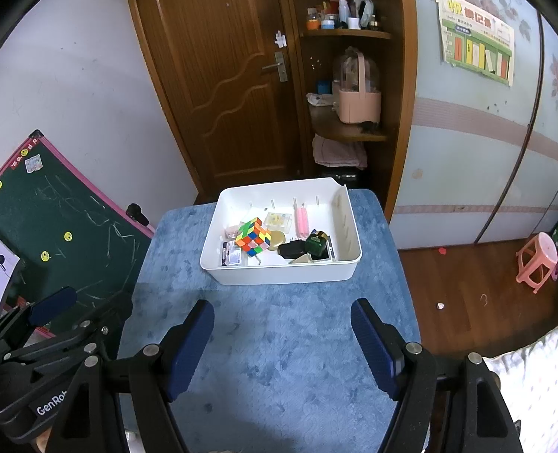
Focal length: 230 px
nearer the camera? pixel x=292, y=173 or pixel x=234, y=333
(a) pixel x=292, y=173
(b) pixel x=234, y=333
b

Estimate depth: pixel x=356, y=176.
(a) 197.4 centimetres
(b) 110.7 centimetres
b

How far from the camera would you say pixel x=239, y=176 is?
(a) 292.9 centimetres
(b) 162.6 centimetres
b

